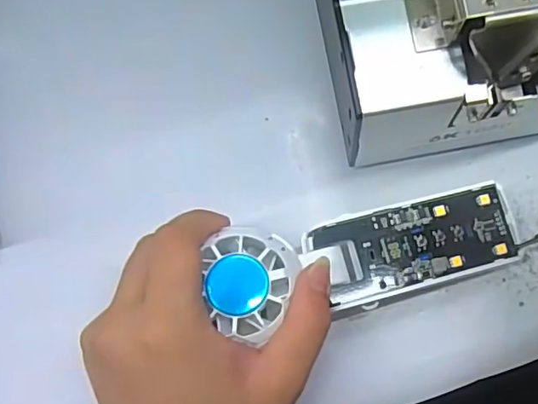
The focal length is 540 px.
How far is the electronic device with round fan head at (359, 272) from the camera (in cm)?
26.7
